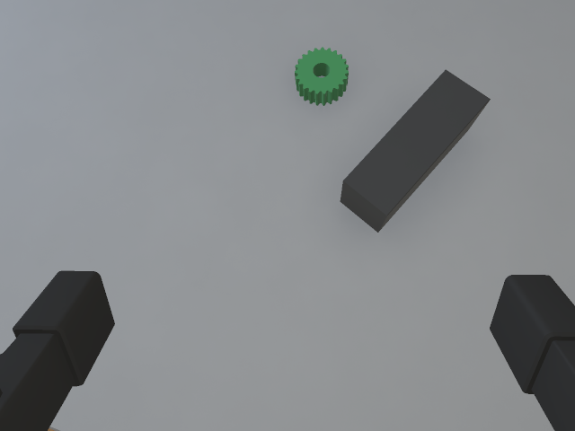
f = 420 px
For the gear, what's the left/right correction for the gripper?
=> About 1.6 cm to the right.
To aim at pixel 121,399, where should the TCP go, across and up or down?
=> The move is 11.5 cm to the left and 18.0 cm down.
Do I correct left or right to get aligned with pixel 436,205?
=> From what I can see, right.
